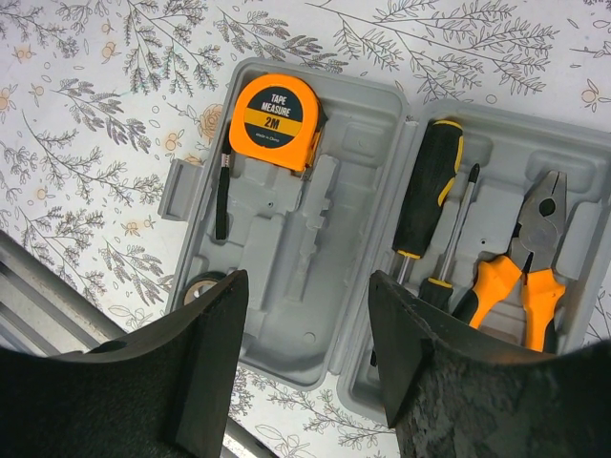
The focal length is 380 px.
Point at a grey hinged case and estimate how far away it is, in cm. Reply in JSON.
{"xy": [310, 240], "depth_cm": 24.8}
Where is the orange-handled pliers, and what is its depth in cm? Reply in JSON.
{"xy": [541, 218], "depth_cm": 21.0}
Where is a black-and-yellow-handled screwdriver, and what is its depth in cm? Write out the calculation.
Location: (440, 155)
Endpoints: (405, 195), (441, 207)
Size in pixels = sqrt((441 - 405)^2 + (207 - 195)^2) = 38 px
Physical size: about 2.2 cm
Depth = focal length * physical size / size in pixels = 380 * 2.2 / 38 = 22.0 cm
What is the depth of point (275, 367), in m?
0.25
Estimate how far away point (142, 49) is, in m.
0.30
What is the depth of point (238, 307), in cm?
13.0
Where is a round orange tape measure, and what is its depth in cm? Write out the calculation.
Location: (279, 119)
Endpoints: (266, 160), (291, 76)
Size in pixels = sqrt((291 - 266)^2 + (160 - 76)^2) = 88 px
Physical size: about 5.6 cm
Depth = focal length * physical size / size in pixels = 380 * 5.6 / 88 = 24.2 cm
